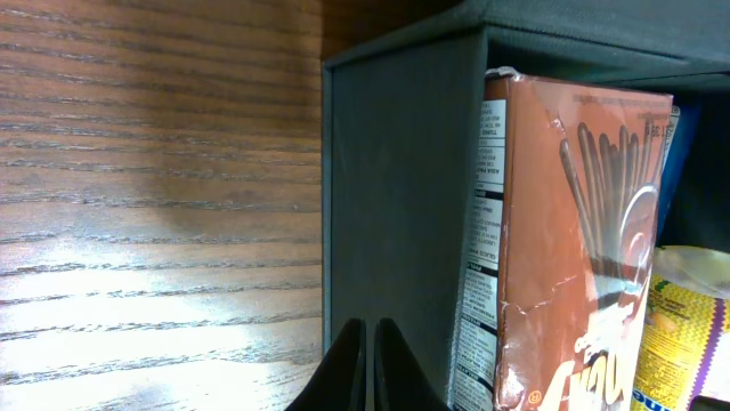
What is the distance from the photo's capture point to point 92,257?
0.395 ft

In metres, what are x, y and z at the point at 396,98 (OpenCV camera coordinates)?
(0.008, -0.028, 0.098)

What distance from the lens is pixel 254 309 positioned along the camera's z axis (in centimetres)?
14.9

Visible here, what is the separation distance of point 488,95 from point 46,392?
16.5 cm

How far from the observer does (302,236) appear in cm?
15.1

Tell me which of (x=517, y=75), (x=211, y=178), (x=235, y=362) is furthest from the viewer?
(x=235, y=362)

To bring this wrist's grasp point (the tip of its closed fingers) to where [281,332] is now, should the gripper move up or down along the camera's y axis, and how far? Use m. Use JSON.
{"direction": "down", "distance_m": 0.020}

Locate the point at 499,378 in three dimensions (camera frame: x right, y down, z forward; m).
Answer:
(0.028, 0.037, 0.079)

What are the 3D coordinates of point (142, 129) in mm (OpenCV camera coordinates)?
(-72, -25, 118)

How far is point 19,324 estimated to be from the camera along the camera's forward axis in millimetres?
116

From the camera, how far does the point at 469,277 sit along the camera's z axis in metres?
0.083

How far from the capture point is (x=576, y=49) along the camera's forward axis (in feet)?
0.261

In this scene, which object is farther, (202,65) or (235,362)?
(235,362)

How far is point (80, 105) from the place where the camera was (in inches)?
4.32

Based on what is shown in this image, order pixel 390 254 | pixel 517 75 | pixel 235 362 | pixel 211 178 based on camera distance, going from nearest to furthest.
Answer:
pixel 517 75 < pixel 390 254 < pixel 211 178 < pixel 235 362

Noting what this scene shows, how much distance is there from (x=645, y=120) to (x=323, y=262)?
12.0 centimetres

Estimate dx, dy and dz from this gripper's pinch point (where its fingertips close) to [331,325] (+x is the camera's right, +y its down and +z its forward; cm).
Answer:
(-1.5, 2.0, 7.0)

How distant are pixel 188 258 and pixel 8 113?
0.214ft

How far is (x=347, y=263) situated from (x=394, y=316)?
36 millimetres

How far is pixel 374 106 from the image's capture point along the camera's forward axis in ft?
0.357

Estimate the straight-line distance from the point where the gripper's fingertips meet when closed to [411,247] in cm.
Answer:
2.6

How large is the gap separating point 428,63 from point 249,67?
72 mm

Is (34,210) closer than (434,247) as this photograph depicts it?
No

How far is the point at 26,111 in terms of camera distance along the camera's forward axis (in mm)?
105

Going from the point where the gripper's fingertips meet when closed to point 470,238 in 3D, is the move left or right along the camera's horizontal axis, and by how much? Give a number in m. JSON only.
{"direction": "right", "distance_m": 0.023}

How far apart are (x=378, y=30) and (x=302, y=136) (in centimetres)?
5.1

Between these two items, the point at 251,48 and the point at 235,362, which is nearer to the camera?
the point at 251,48
